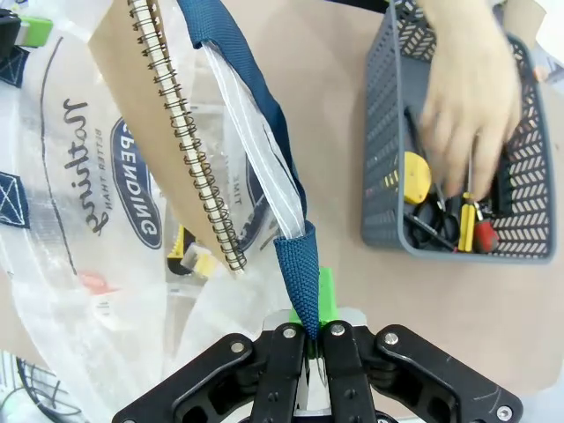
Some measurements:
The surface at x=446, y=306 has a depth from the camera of 14.8 inches.
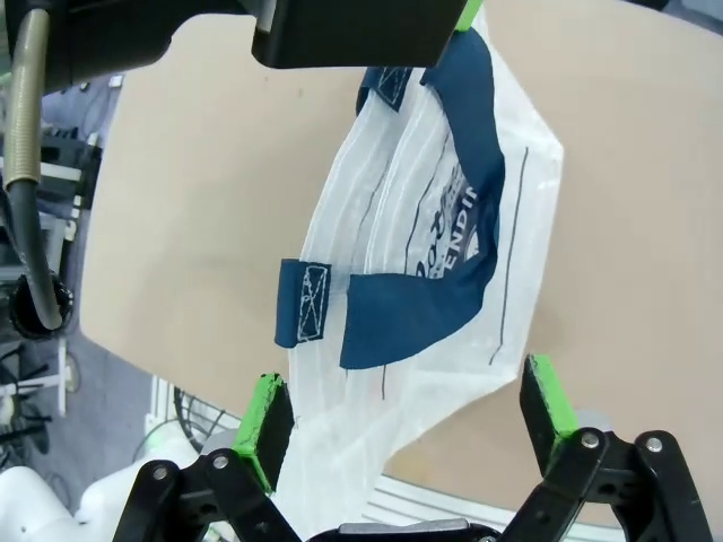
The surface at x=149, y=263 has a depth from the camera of 20.1 inches.
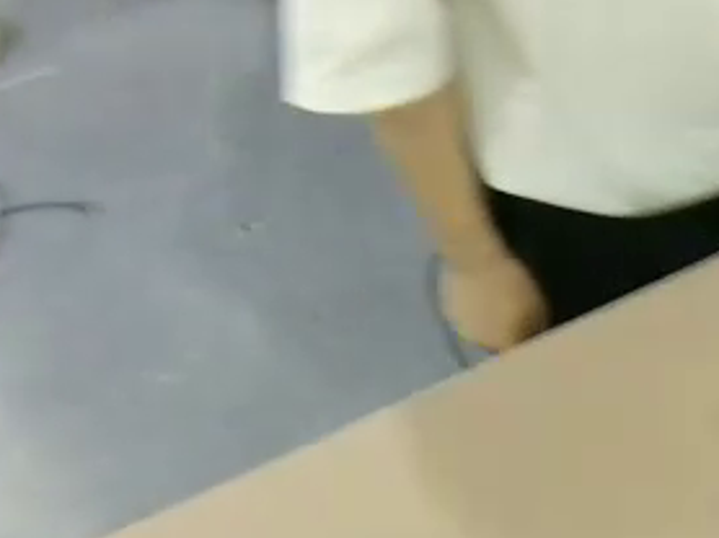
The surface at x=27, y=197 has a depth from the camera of 86.8 inches.
